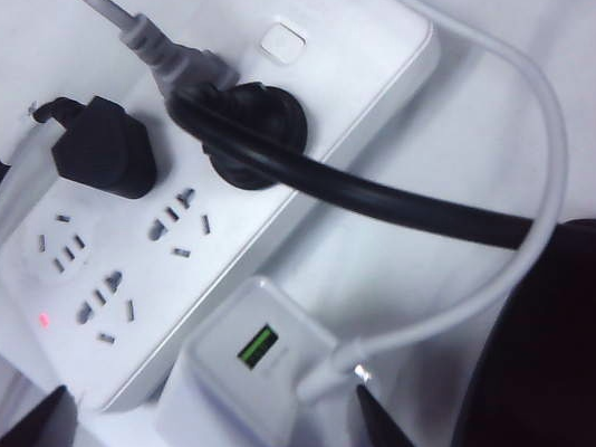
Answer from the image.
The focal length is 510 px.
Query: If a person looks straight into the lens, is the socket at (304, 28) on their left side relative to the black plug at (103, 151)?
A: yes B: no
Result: A
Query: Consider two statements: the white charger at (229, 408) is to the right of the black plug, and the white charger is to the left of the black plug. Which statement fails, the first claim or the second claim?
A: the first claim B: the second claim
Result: B
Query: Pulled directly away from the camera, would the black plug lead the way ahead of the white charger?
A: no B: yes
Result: B
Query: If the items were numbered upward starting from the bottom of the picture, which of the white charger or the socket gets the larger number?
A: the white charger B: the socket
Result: B
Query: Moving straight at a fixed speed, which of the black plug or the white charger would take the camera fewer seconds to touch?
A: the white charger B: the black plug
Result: A
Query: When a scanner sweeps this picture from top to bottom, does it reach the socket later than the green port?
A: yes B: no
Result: B
